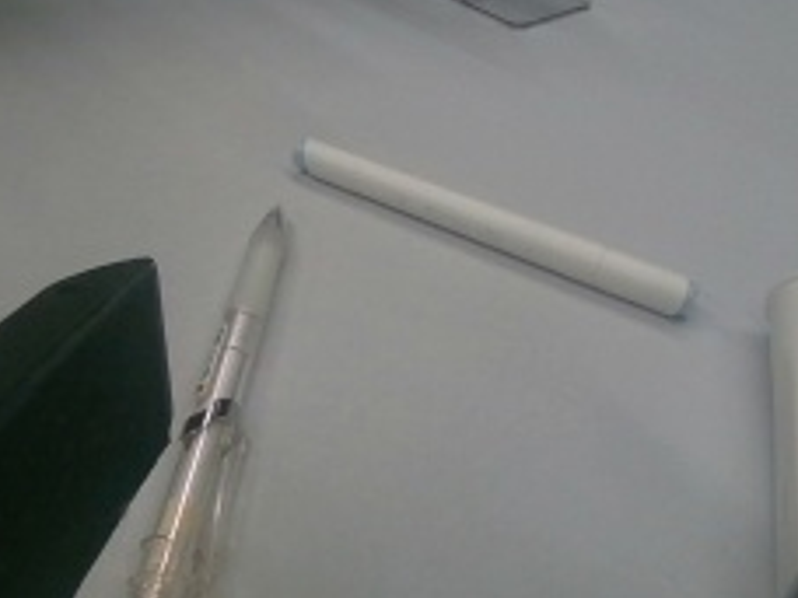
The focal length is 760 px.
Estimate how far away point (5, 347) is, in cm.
6.7
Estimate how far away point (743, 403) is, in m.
0.20
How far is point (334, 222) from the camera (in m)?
0.26
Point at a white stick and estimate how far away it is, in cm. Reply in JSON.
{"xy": [495, 229], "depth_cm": 24.1}
